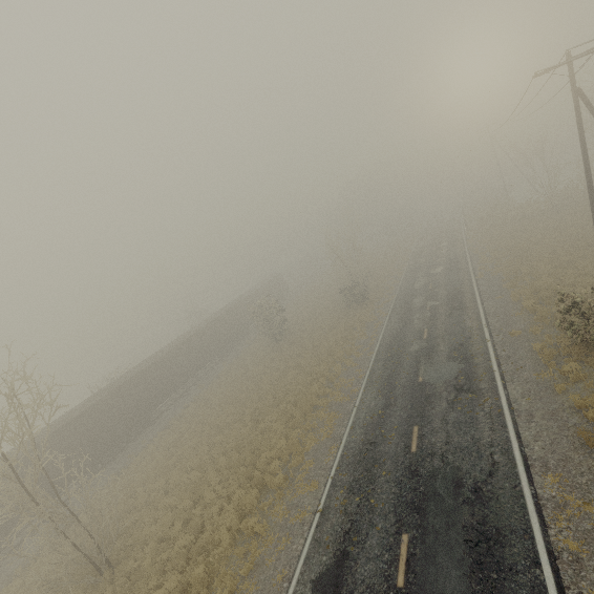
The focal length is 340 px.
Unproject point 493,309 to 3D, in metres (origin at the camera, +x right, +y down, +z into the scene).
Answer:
(13.20, 0.86, 22.31)

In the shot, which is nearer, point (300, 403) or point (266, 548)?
point (266, 548)

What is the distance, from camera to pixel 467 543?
9.38 metres

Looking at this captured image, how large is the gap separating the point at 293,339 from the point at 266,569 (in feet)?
81.7

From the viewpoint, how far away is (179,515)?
16516mm

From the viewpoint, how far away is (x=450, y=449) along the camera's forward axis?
41.7ft

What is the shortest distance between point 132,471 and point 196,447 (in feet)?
18.0

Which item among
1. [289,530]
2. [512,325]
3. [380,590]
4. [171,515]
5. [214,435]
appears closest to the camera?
[380,590]

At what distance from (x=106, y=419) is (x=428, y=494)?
24680 millimetres

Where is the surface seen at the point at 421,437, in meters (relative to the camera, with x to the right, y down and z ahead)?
(5.28, 5.99, 14.02)

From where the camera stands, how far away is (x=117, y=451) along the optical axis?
26.9 m

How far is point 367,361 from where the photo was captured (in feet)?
77.0

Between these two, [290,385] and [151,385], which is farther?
[151,385]

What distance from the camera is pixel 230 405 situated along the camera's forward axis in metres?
26.9

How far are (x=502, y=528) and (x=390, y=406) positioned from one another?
7.76 metres

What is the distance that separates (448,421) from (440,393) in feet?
7.14

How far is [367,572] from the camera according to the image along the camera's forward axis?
9.84 meters

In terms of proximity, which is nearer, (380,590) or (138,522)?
(380,590)

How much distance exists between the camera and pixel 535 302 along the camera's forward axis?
66.6 ft

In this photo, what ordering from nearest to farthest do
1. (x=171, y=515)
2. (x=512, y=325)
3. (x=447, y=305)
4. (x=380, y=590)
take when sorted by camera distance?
1. (x=380, y=590)
2. (x=171, y=515)
3. (x=512, y=325)
4. (x=447, y=305)
